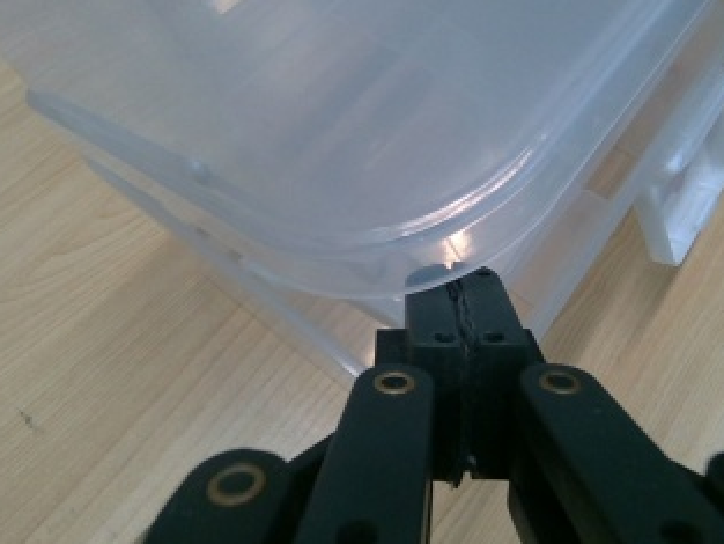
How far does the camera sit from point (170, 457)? 0.235m, roughly.
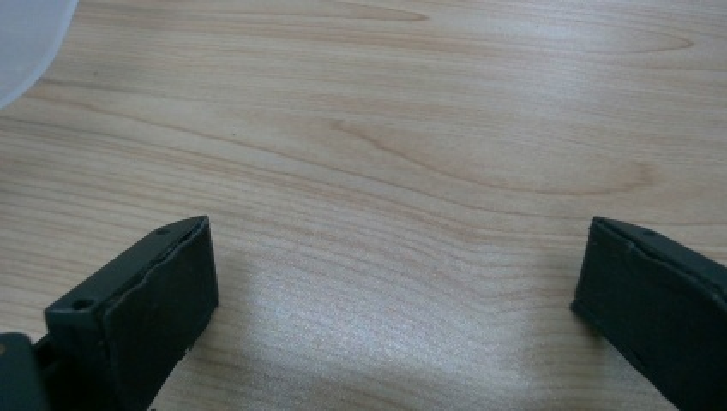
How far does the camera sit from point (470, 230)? 0.108m, roughly.
